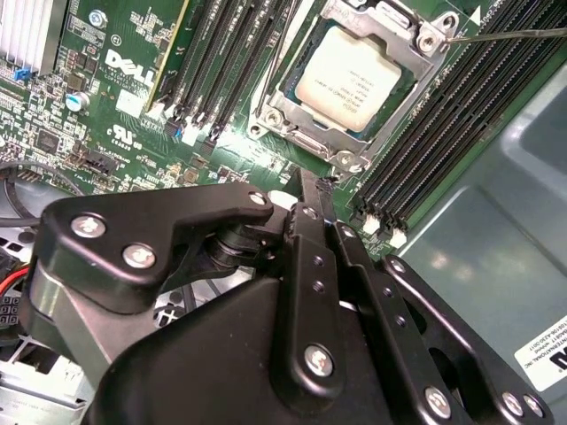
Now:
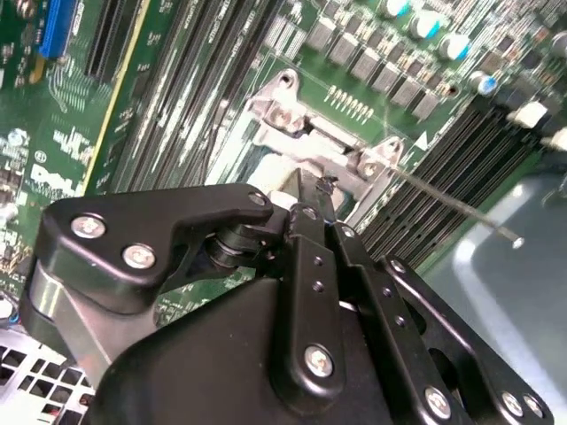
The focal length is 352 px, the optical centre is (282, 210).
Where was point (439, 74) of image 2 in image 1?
out of view
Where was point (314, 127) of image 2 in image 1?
[379, 1]
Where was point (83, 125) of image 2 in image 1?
[163, 5]
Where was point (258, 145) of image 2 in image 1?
[325, 20]
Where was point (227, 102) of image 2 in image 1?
out of view
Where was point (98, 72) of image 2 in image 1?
out of view
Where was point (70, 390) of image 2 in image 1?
hidden
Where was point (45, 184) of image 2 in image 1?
[122, 71]
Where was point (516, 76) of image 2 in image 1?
out of view
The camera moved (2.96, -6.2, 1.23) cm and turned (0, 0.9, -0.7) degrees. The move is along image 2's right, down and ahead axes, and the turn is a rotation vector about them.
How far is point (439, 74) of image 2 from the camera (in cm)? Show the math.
Same point in image 1: out of view, so can't triangulate
Depth by eye ≈ 14.2 cm
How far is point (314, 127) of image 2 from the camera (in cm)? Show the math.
Same point in image 1: (379, 1)
Lens distortion: small
Without the rotation = (379, 1) rotated by (0, -0.9, 0.7) degrees = (376, 3)
Disparity in y = 3 − 127 = -124 px
Pixels from centre = 3 − 210 = -207 px
Depth = (focal length × move down − pixels from centre × move ahead) ÷ disparity = (352 × (-6.2) − (-207) × 1.23) ÷ (-124) = (-2182.4 − (-254.61)) ÷ (-124) = -1927.79 ÷ (-124) = 15.5 cm
